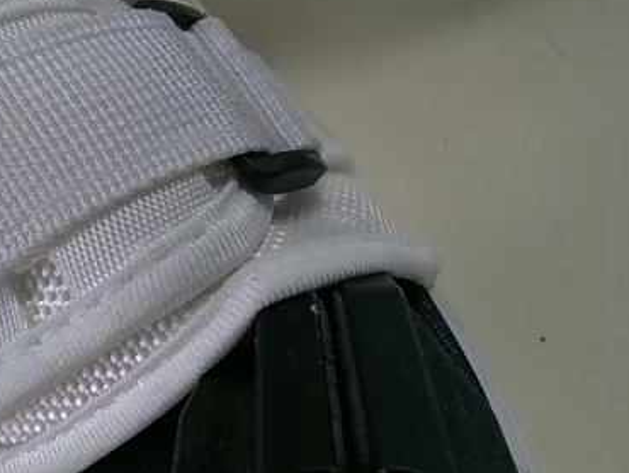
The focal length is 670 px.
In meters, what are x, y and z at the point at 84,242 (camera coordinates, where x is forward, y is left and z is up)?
(0.071, 0.025, -0.001)

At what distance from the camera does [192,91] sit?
0.08 metres

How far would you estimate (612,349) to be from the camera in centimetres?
11.8

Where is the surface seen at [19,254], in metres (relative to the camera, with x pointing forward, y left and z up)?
(0.069, 0.031, -0.002)

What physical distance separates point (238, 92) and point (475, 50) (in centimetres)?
8.5

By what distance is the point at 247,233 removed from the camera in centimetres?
7.5

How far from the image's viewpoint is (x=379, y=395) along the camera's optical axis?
6.3cm

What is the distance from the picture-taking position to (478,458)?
0.206ft

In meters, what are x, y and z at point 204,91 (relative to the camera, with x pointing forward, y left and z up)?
(0.079, 0.013, 0.017)

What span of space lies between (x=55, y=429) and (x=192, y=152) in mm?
35

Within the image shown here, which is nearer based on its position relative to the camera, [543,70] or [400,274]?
[400,274]

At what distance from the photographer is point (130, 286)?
2.78 inches

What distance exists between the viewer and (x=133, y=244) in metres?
0.07

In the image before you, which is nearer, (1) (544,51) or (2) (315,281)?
(2) (315,281)

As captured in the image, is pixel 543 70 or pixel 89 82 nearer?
pixel 89 82

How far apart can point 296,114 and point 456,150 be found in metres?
0.06

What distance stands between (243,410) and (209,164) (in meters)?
0.03

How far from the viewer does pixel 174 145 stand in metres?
0.07

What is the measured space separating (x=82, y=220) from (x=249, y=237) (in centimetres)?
1.8

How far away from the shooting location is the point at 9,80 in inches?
2.88
